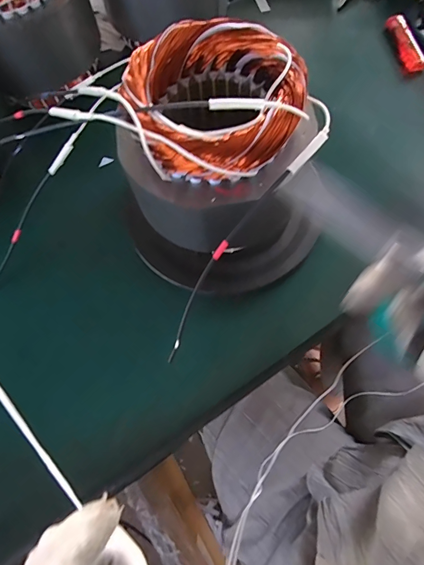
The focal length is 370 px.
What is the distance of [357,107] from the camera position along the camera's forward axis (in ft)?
1.376

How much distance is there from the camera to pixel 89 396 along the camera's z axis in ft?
1.098

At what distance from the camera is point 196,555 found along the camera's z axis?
1.851 feet

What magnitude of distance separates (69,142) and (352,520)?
419mm

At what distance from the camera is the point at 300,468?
1.500 ft

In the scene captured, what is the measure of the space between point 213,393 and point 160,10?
41.1 cm

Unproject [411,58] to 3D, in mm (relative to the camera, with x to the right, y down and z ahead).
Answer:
(240, -269, 447)

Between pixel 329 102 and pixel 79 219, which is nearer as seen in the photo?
pixel 79 219

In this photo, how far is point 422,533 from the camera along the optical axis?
246mm

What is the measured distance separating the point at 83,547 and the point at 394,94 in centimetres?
50.2

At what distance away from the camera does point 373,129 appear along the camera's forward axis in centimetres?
41.1

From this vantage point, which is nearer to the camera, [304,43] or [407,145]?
[407,145]

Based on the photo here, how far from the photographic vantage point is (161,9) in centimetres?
40.9

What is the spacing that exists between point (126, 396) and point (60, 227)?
7.18 inches

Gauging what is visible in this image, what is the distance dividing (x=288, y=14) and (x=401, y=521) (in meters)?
0.573

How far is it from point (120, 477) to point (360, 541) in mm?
211

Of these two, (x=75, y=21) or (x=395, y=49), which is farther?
(x=395, y=49)

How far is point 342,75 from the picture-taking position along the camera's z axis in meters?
0.432

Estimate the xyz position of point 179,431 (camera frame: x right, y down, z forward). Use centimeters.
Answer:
(-2.8, 13.2, 33.0)

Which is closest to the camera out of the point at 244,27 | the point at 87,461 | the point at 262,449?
the point at 244,27

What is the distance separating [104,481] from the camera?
0.992 feet

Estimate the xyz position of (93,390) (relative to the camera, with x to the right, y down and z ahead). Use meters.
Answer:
(-0.107, 0.098, 0.338)

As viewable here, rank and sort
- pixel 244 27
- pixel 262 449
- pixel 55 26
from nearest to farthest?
1. pixel 244 27
2. pixel 55 26
3. pixel 262 449
